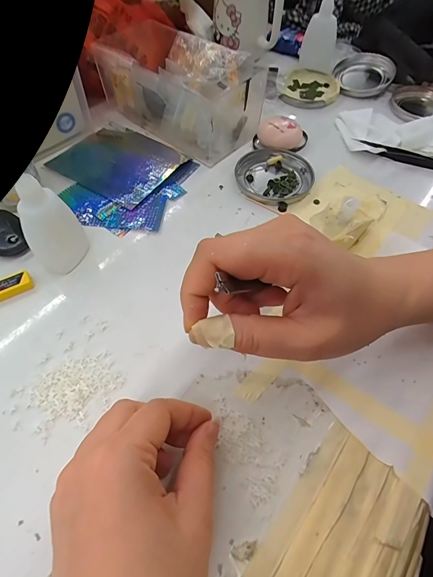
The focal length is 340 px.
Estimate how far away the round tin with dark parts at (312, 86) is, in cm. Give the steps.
Endpoints: (276, 82), (339, 93)
Actual span: about 8.5 cm
Span in the image = sqrt((339 - 276)^2 + (93 - 82)^2) = 64 px
Depth = focal length * actual span / span in the image = 340 * 8.5 / 64 = 45.2 cm
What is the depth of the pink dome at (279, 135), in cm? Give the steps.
Endpoints: (256, 133), (303, 133)
Actual span: about 5.1 cm
Span in the image = 303 - 256 = 47 px
Depth = focal length * actual span / span in the image = 340 * 5.1 / 47 = 36.9 cm
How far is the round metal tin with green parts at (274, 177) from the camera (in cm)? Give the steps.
Endpoints: (234, 177), (314, 177)
Actual span: about 8.3 cm
Span in the image = 314 - 234 = 80 px
Depth = focal length * actual span / span in the image = 340 * 8.3 / 80 = 35.3 cm
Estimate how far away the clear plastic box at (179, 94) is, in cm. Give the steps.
Endpoints: (92, 52), (261, 112)
Actual span: about 20.1 cm
Span in the image = sqrt((261 - 92)^2 + (112 - 52)^2) = 179 px
Depth = focal length * actual span / span in the image = 340 * 20.1 / 179 = 38.2 cm
